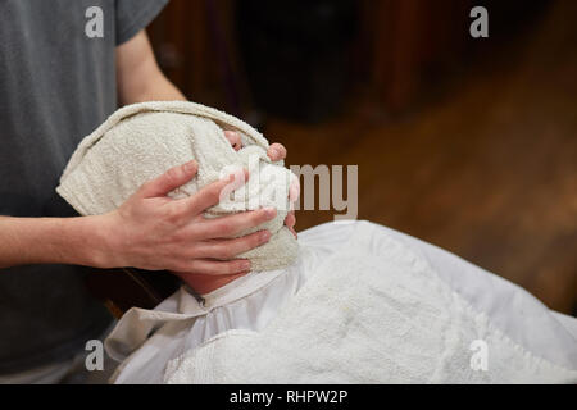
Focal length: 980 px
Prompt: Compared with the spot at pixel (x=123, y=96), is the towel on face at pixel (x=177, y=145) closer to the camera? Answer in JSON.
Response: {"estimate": true}

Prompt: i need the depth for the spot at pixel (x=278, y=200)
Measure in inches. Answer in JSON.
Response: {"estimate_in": 42}

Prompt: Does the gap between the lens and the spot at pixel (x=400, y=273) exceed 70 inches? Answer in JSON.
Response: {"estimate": false}

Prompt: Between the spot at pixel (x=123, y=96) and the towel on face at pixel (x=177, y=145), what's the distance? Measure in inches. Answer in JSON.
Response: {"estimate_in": 10}

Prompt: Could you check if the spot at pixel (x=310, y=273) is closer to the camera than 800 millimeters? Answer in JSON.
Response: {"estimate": false}

